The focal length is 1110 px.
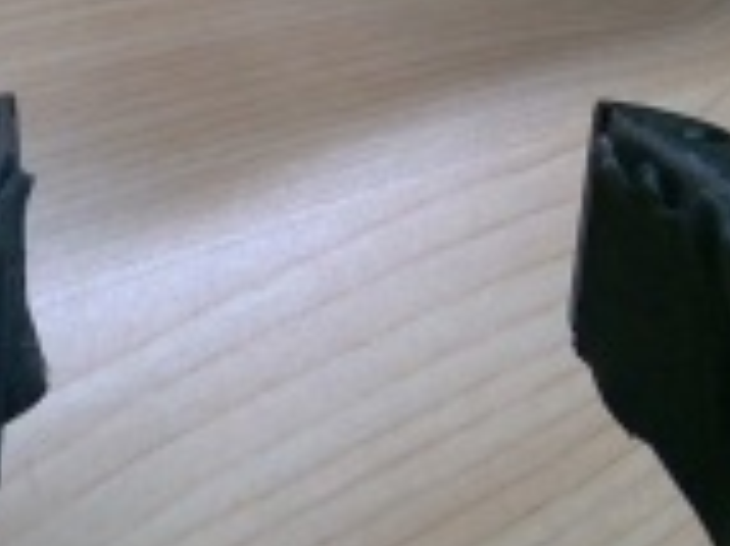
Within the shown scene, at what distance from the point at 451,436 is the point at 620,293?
0.092m

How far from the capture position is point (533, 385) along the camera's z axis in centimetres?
20.3

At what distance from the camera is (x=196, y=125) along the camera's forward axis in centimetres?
18.8

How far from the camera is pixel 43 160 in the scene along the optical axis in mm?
172

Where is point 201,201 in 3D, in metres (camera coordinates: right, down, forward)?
(-0.028, -0.012, 0.183)

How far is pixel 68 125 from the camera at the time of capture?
0.579ft

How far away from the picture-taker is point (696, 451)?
0.094 m

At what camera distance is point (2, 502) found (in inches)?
5.99

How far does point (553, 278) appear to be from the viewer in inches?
8.41

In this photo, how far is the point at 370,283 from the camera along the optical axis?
0.637ft

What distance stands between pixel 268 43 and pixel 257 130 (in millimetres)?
19

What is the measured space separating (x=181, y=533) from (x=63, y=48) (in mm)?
81

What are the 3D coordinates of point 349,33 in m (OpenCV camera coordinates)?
(-0.003, -0.046, 0.212)

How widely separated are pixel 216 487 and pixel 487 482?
0.048 metres

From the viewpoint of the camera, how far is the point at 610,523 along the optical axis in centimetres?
20.1

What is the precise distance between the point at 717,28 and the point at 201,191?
140mm

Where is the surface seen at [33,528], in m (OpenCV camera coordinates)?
(-0.046, 0.036, 0.153)

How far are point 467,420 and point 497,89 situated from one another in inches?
2.72
